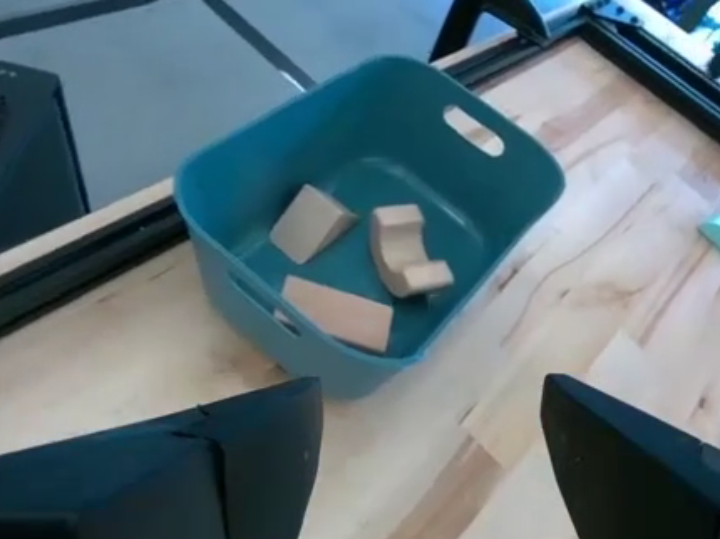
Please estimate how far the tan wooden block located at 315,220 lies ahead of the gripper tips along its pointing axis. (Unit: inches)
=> It's 9.1 in.
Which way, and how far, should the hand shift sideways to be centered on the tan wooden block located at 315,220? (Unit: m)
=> Around 0.051 m left.
